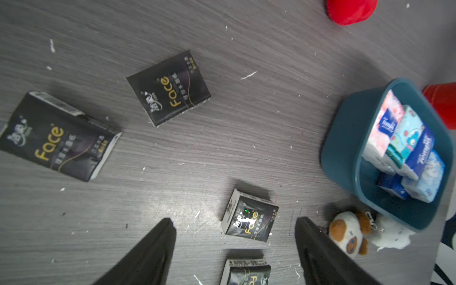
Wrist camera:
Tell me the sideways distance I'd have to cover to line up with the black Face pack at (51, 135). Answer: Left 140 mm.
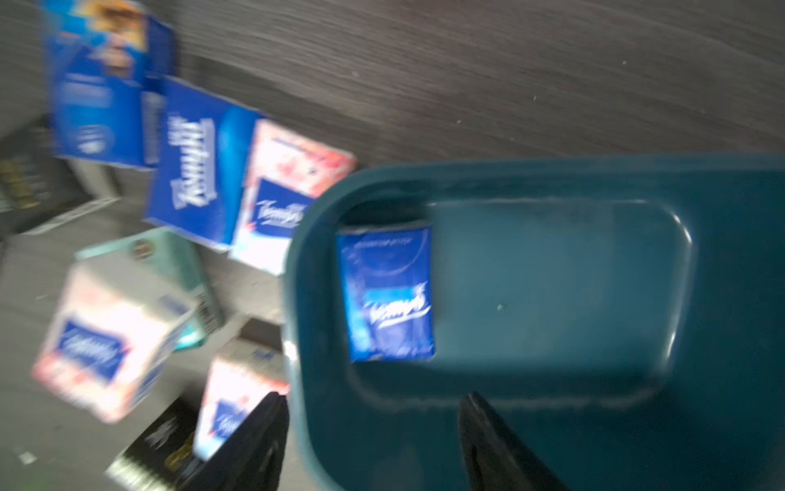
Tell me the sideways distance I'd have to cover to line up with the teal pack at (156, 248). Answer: Left 137 mm.
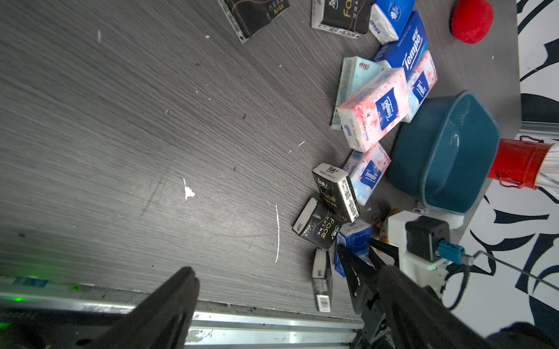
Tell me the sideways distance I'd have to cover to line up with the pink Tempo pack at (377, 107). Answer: Right 92 mm.
